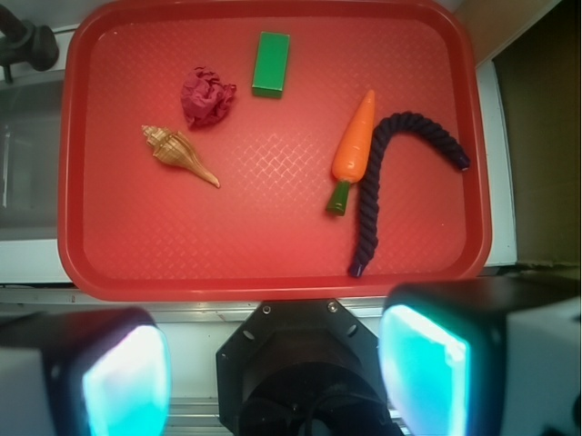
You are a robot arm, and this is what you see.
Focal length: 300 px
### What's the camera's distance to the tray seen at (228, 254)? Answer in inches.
11.0 inches

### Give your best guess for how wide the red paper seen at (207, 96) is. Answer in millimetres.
44 millimetres

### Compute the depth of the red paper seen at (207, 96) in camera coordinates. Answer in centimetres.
26.3 centimetres

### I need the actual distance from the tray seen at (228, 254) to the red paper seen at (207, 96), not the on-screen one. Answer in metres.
0.143 metres

